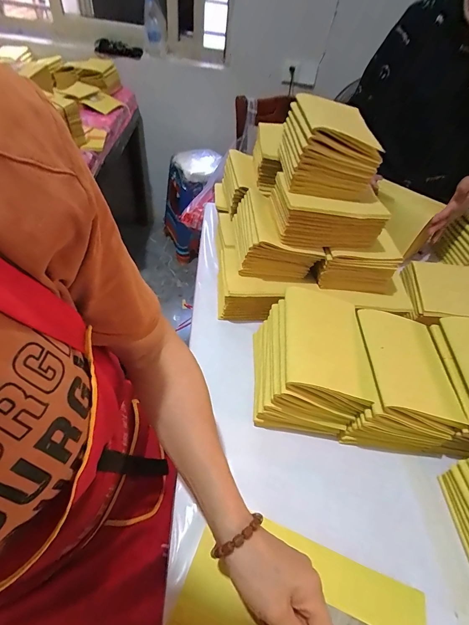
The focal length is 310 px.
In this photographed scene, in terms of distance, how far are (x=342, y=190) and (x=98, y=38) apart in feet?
6.251

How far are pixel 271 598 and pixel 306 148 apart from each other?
1.600 feet

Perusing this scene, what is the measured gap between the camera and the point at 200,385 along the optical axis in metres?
0.330

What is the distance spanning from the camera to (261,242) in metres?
0.483

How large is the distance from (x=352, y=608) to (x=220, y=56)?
2.085m

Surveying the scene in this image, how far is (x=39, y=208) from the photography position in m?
0.163

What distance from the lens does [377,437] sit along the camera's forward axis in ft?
1.369

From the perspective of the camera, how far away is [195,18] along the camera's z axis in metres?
1.509

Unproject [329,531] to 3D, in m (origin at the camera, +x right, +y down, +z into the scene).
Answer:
(0.120, 0.277, 0.396)

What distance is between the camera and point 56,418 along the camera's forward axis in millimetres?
184

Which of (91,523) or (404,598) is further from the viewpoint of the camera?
(91,523)

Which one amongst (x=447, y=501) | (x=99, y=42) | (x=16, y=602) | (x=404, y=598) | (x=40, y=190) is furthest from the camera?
(x=99, y=42)

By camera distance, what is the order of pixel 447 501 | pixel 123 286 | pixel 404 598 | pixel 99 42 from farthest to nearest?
pixel 99 42
pixel 447 501
pixel 404 598
pixel 123 286

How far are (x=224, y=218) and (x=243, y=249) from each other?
0.162 m

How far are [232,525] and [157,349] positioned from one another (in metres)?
0.170

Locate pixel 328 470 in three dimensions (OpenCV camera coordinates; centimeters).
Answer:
(12.7, 21.4, 42.5)

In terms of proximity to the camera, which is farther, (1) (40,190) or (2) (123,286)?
(2) (123,286)

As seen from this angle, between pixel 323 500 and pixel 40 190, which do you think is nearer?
pixel 40 190

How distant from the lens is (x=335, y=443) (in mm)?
436

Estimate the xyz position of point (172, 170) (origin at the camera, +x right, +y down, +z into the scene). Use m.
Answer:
(-0.343, -0.790, 1.745)

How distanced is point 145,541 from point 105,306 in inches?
13.92

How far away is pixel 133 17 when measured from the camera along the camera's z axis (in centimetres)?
155.7

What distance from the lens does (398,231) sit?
74.1 centimetres
